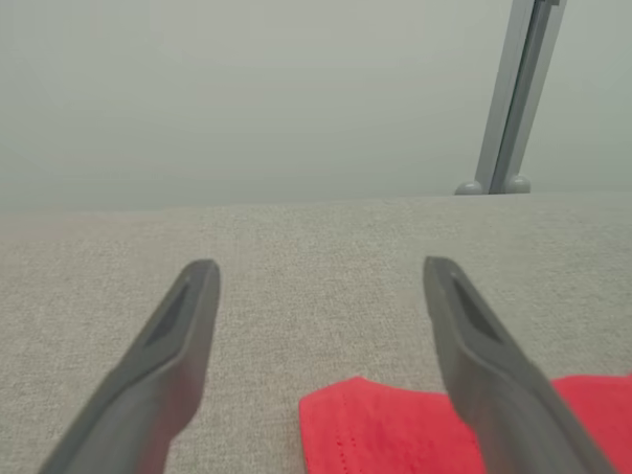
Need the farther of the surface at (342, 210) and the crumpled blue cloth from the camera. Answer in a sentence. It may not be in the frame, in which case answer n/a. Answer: n/a
